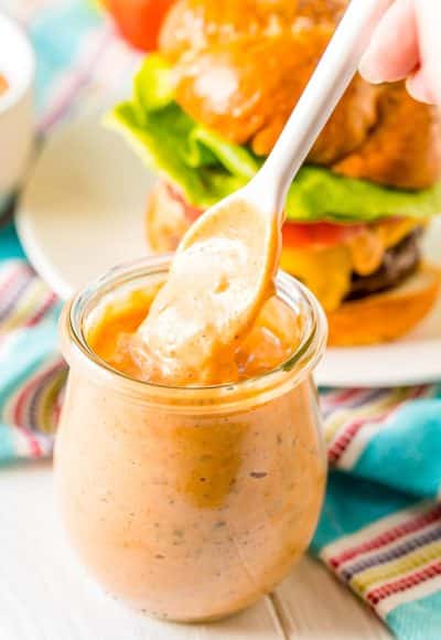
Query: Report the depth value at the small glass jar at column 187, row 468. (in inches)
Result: approx. 18.7 in
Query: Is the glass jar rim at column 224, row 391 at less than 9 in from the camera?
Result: no
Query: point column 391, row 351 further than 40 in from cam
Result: no
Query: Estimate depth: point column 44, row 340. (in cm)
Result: approx. 59.6 cm
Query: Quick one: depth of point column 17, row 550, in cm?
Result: approx. 53.2 cm
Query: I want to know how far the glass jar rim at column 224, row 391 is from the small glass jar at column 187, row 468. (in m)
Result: approx. 0.022 m
